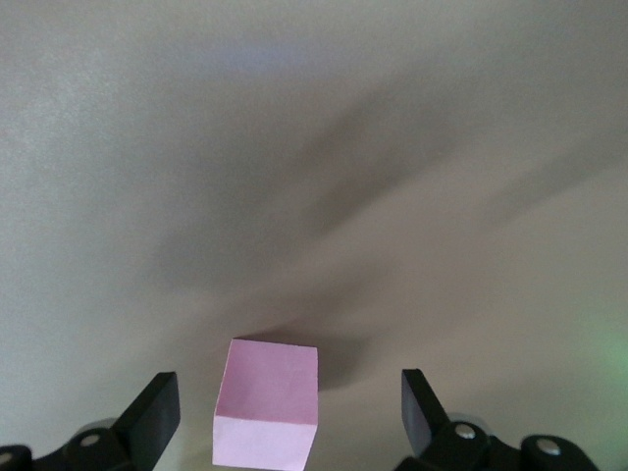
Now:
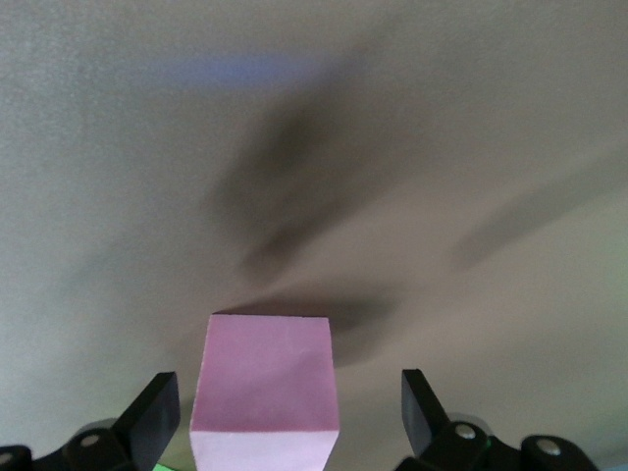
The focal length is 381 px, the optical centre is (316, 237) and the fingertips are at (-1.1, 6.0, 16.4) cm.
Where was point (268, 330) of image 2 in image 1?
[273, 352]
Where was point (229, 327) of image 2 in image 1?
[244, 349]
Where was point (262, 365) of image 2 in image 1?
[266, 376]
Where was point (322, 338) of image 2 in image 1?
[311, 361]
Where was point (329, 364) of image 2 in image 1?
[314, 380]
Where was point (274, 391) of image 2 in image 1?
[273, 394]
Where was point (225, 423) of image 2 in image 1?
[237, 412]
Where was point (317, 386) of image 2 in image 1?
[305, 393]
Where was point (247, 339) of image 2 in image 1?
[257, 357]
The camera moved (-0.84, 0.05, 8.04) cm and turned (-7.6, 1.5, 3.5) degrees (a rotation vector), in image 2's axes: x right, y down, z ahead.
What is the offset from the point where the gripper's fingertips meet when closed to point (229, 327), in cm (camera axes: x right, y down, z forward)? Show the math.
Match in image 1: (244, 349)
Lens distortion: small
With the camera's turn undone = (244, 349) rotated by (7.6, -1.5, -3.5) degrees = (241, 301)
Shift in y = 301 - 327 = -26 px
Pixels from centre = 301 - 237 = 64 px
Depth = (focal length × move down - pixels from centre × move ahead) / shift = (381 × 0.05 - 64 × 8.04) / (-26) = (19.05 - 514.56) / (-26) = -495.51 / (-26) = 19.1 cm
Right of the camera = (x - centre x) × depth / focal length = (229 - 316) × 19.1 / 381 = -4.4 cm
Down from the camera = (y - centre y) × depth / focal length = (327 - 237) × 19.1 / 381 = 4.5 cm
From the fingertips = (right, down, depth) - fingertips = (-4.4, 4.5, 19.1) - (-1.1, 6.0, 16.4) = (-3.3, -1.5, 2.7) cm
Between the fingers? no
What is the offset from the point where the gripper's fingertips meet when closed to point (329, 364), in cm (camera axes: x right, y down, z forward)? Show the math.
Match in image 1: (314, 380)
Lens distortion: small
With the camera's turn undone = (314, 380) rotated by (7.6, -1.5, -3.5) degrees = (311, 325)
Shift in y = 325 - 364 = -39 px
Pixels from centre = 325 - 237 = 88 px
Depth = (focal length × move down - pixels from centre × move ahead) / shift = (381 × 0.05 - 88 × 8.04) / (-39) = (19.05 - 707.52) / (-39) = -688.47 / (-39) = 17.7 cm
Right of the camera = (x - centre x) × depth / focal length = (329 - 316) × 17.7 / 381 = 0.6 cm
Down from the camera = (y - centre y) × depth / focal length = (364 - 237) × 17.7 / 381 = 5.9 cm
From the fingertips = (right, down, depth) - fingertips = (0.6, 5.9, 17.7) - (-1.1, 6.0, 16.4) = (1.7, -0.1, 1.3) cm
Between the fingers? maybe
